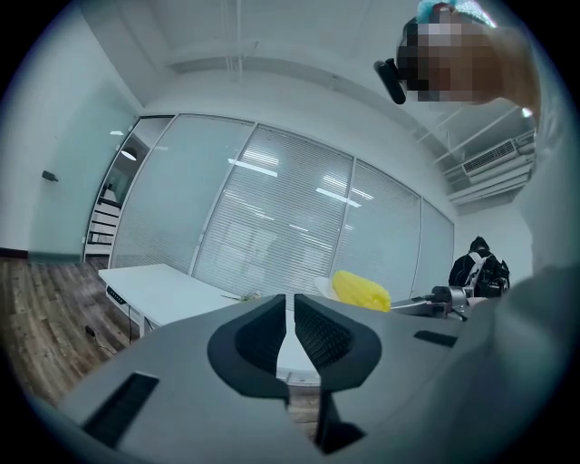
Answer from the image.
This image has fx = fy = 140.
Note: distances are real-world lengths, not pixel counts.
The spot at pixel (x=408, y=201) and the spot at pixel (x=253, y=144): distance? Tell me briefly.
Looks like 1.84 m.
please estimate depth for the spot at pixel (x=253, y=144)
Tell me briefly.
I'd say 1.15 m.
how far past the spot at pixel (x=264, y=246) is the spot at pixel (x=408, y=201), depth-wise
Tell me briefly.
The spot at pixel (x=408, y=201) is 0.28 m farther back.
How far is the spot at pixel (x=182, y=262) from where the picture was taken? Tell me briefly.
Depth: 0.92 m.
